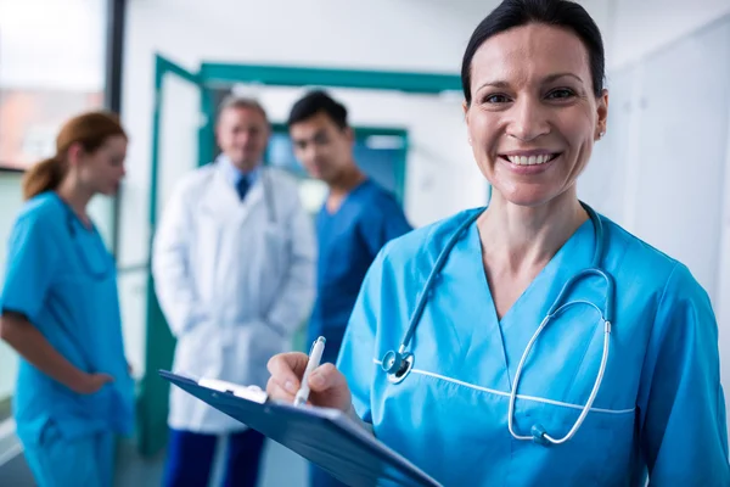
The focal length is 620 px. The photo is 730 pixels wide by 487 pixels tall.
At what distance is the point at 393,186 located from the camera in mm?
5590

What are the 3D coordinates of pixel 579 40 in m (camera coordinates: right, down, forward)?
(0.27, -0.25, 0.76)

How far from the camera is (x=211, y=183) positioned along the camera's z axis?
6.72ft

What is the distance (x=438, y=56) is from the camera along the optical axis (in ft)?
9.68

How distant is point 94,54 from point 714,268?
98.7 inches

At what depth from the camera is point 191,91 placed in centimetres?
271

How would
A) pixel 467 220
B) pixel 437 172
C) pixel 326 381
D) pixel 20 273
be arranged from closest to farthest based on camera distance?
pixel 326 381
pixel 467 220
pixel 20 273
pixel 437 172

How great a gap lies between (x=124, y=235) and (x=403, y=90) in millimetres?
1403

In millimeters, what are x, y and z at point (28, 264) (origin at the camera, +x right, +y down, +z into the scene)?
(-773, 49, 1418)

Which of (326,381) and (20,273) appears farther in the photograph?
(20,273)

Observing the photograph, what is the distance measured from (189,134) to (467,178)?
278 cm

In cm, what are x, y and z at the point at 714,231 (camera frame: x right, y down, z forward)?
(81, -3, 144)

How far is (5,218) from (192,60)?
133 centimetres

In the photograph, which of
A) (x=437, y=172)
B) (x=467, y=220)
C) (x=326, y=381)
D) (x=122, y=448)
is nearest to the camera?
(x=326, y=381)

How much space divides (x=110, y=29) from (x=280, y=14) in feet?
2.54

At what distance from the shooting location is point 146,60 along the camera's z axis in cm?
284

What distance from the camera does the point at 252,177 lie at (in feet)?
6.81

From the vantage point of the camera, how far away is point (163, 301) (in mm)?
1971

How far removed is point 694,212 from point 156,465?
7.14 ft

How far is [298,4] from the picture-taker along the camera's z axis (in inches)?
116

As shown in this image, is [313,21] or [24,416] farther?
[313,21]

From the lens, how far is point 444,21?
9.57 feet

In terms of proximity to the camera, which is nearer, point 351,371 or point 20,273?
point 351,371
